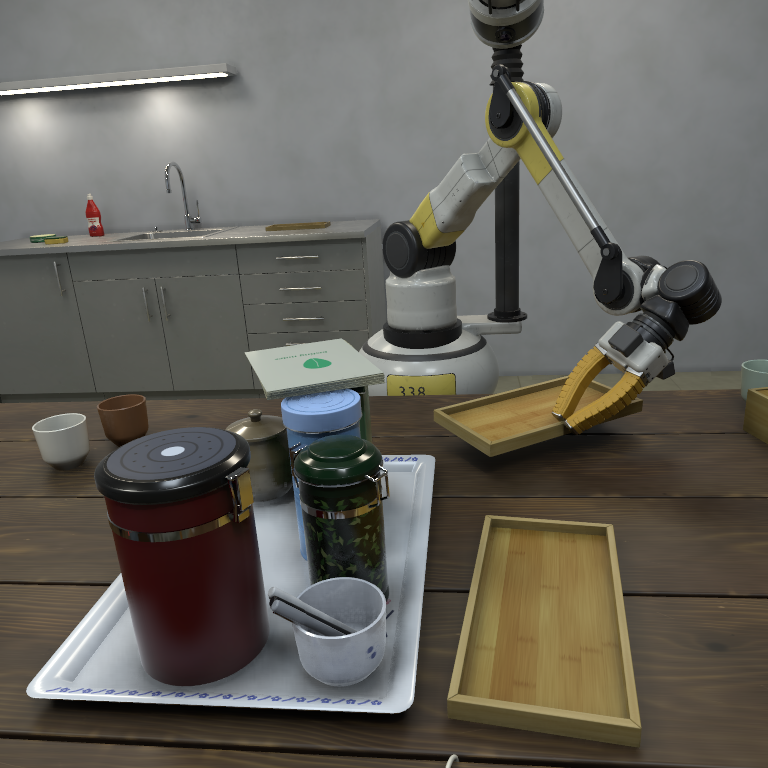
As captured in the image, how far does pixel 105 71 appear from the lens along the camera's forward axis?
3.44m

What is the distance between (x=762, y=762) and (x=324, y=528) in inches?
15.58

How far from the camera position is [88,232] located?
3740mm

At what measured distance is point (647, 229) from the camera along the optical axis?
3.40 m

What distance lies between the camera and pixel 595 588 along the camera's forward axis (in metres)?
0.68

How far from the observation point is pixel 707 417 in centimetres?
110.5

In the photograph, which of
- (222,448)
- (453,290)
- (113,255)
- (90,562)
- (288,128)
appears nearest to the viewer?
(222,448)

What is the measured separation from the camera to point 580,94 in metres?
3.23

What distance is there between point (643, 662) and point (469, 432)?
423 mm

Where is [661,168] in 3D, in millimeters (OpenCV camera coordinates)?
(1400, -1087, 3293)

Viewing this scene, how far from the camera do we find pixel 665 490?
87.9 centimetres

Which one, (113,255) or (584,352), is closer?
(113,255)

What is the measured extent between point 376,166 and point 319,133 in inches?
13.48

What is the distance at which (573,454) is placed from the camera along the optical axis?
1.00 meters

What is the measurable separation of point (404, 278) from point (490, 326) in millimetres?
225

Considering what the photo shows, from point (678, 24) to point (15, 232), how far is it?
3.69 m

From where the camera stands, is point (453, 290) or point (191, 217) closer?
point (453, 290)

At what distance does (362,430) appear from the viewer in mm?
809

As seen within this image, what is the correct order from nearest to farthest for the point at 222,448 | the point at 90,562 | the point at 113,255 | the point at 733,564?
1. the point at 222,448
2. the point at 733,564
3. the point at 90,562
4. the point at 113,255

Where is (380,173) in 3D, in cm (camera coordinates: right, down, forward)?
(-1.9, -111.4, 345.4)

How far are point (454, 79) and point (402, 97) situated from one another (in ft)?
0.90

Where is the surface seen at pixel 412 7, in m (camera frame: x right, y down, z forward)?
(0.139, -1.838, 3.186)

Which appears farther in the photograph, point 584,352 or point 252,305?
point 584,352
